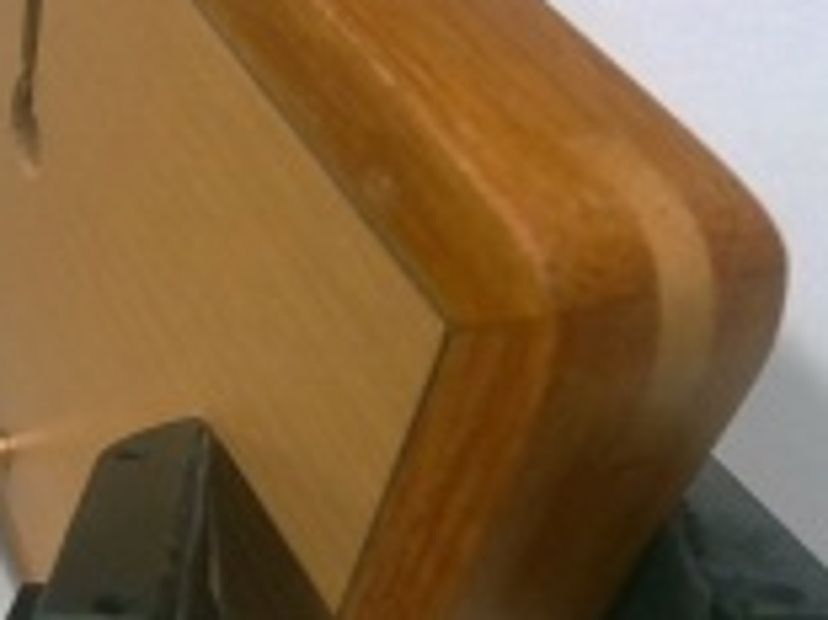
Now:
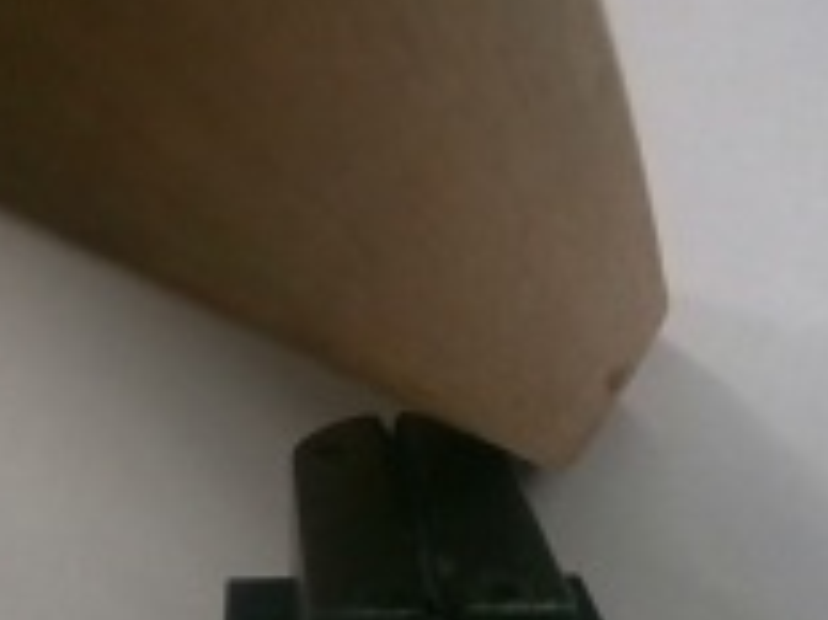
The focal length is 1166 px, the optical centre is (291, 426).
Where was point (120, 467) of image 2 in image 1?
out of view
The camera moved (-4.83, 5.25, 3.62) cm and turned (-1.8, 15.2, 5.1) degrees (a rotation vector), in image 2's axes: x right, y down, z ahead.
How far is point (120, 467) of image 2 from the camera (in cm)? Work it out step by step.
Match in image 1: out of view, so can't triangulate
Depth by eye ≈ 12.8 cm
